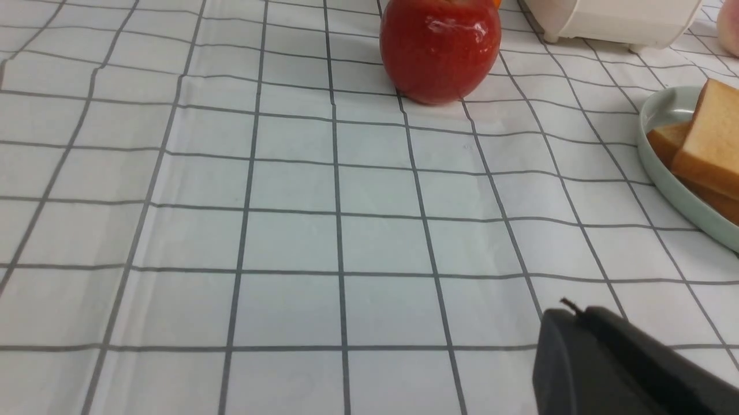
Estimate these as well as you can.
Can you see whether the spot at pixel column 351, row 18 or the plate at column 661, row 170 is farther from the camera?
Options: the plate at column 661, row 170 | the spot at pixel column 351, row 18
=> the spot at pixel column 351, row 18
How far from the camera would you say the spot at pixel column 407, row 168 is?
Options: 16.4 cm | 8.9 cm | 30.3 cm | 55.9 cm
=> 30.3 cm
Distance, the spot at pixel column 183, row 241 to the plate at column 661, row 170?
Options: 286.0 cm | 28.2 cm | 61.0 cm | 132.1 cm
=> 28.2 cm
